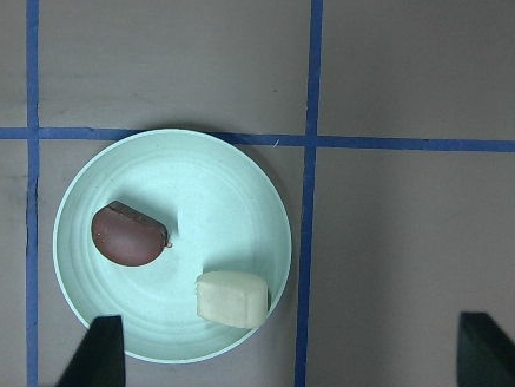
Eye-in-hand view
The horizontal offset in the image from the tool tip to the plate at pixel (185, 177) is 6.4 centimeters left.
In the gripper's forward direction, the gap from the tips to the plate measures 31.6 centimeters.
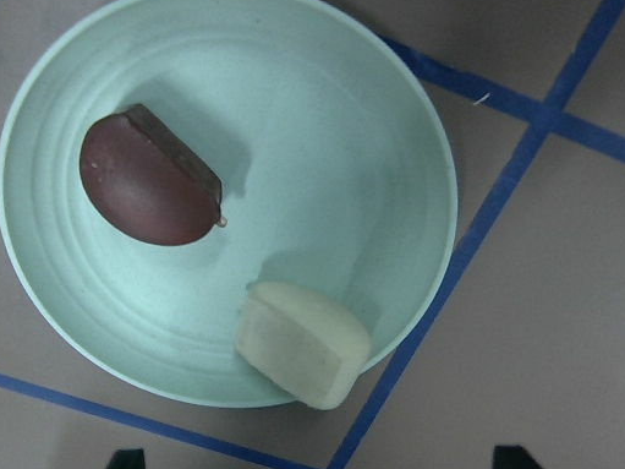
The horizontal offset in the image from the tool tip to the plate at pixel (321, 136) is 1.0 centimeters right.
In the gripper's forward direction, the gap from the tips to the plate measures 10.0 centimeters.
